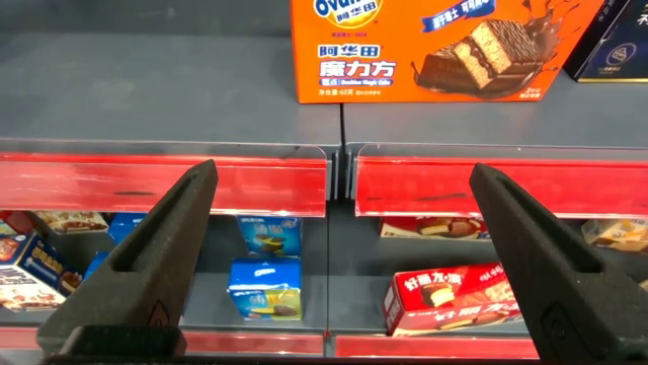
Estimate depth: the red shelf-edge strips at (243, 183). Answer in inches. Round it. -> 8 inches
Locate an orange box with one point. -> (420, 51)
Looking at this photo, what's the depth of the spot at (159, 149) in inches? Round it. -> 8 inches
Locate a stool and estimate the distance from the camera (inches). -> not in view
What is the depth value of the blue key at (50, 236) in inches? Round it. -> no blue key visible
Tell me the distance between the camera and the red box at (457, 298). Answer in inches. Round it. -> 18 inches
